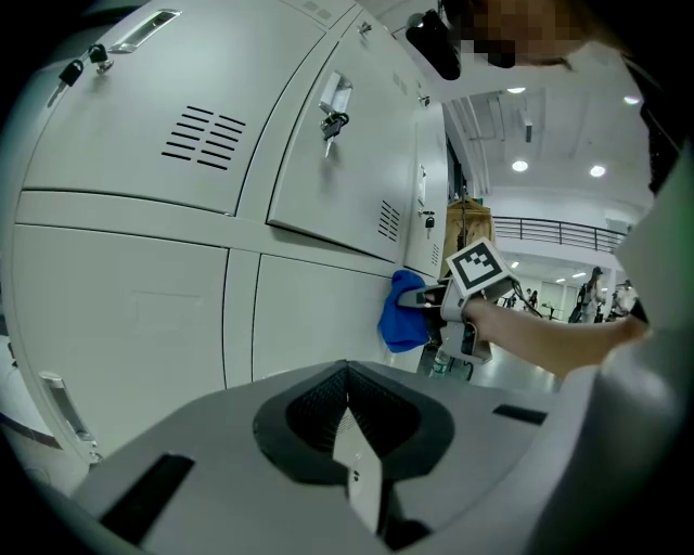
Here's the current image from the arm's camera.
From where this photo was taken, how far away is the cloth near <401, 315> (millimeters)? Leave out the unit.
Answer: 291
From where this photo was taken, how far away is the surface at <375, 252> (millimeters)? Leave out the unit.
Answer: 269
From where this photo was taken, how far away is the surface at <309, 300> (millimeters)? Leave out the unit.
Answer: 201
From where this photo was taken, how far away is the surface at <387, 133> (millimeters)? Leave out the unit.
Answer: 251
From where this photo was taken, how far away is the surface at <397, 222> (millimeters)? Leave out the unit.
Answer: 309
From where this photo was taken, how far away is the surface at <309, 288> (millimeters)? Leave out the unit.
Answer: 199
